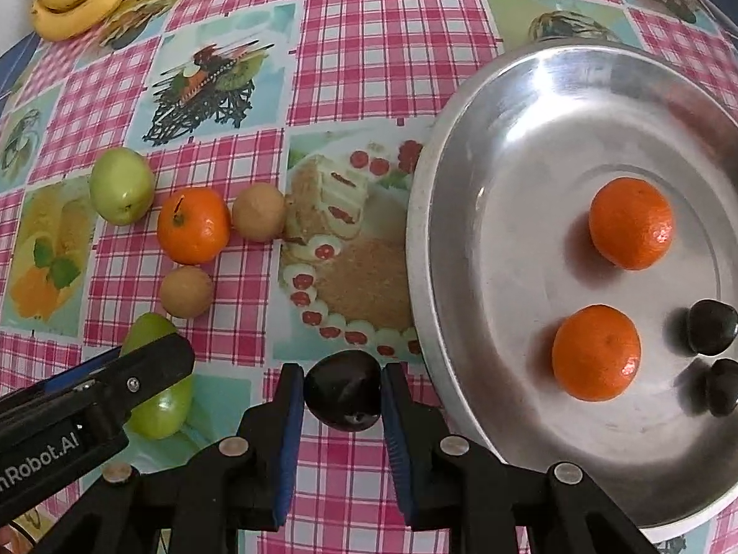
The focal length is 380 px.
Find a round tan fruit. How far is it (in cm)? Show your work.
Position in the image: (260, 213)
Edges: (255, 242), (260, 183)
Apparent size = √((260 - 255)² + (242 - 183)²) = 59 px
Real size ≈ 2.7 cm
Depth = focal length × real size / apparent size = 380 × 2.7 / 59 = 17.4 cm
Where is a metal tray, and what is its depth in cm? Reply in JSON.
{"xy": [439, 197], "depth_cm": 13.9}
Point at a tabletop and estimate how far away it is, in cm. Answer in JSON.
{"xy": [372, 36], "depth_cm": 20.1}
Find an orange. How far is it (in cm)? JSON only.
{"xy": [192, 224], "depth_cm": 16.0}
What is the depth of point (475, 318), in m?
0.146
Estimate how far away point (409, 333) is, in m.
0.158
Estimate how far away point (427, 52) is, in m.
0.191
